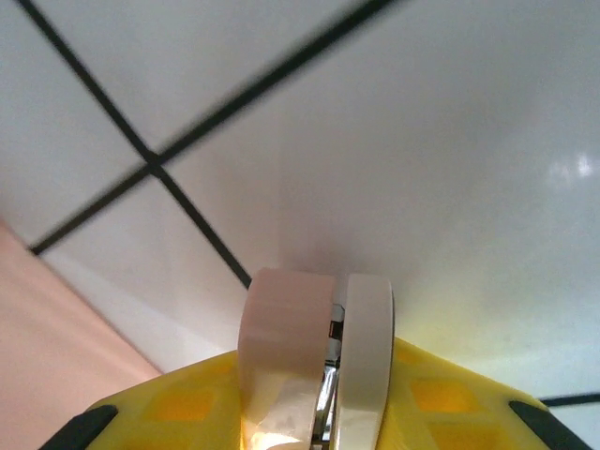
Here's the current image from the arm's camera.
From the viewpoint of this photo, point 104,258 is 4 inches away.
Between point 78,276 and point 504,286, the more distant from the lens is point 78,276.
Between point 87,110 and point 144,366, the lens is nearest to point 87,110.
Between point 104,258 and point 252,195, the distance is 2 inches.
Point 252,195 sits 3 inches from the camera.
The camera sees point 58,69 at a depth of 3 inches.
